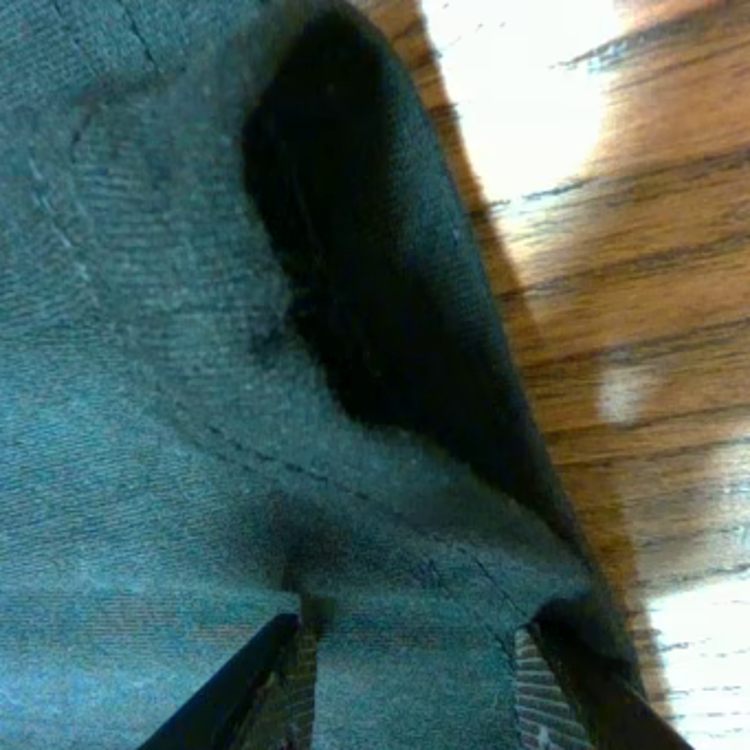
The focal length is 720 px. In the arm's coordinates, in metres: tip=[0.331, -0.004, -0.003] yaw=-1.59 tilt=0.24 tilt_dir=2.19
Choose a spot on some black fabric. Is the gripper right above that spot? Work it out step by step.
Black fabric: at (122, 403)
Where the gripper would land: (418, 639)
Offset right in the picture ≈ -0.038 m
Offset up in the picture ≈ 0.031 m
Picture right, in the arm's axes = (cos(yaw), sin(yaw)) = (cos(-1.59), sin(-1.59)) = (-0.019, -1.000)
Picture up, in the arm's axes = (-sin(yaw), cos(yaw)) = (1.000, -0.019)
Move = offset right × picture right + offset up × picture up = -0.038 × (-0.019, -1.000) + 0.031 × (1.000, -0.019) = (0.032, 0.037) m
Goal = tip + move = (0.331, -0.004) + (0.032, 0.037) = (0.363, 0.033) m
Length of the move = √(0.032² + 0.037²) = 0.049 m
Lined up (within 0.02 m)? 0.049 ≥ 0.02, so no
